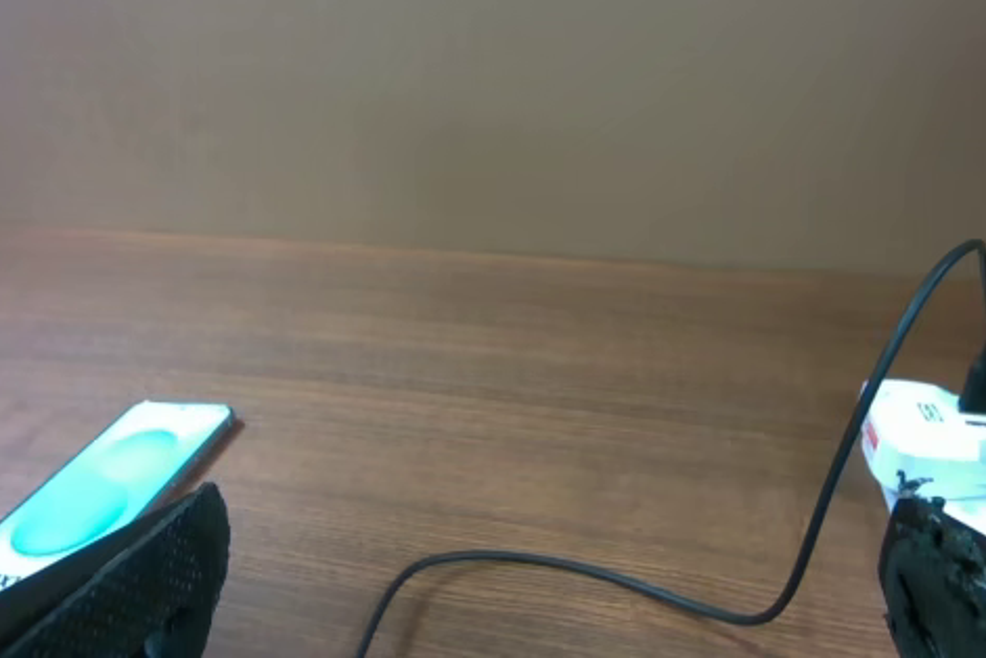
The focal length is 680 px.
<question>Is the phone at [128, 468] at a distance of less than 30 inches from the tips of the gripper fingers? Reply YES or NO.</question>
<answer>YES</answer>
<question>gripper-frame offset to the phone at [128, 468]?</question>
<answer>9.3 inches to the left; 6.9 inches down; 8.6 inches forward</answer>
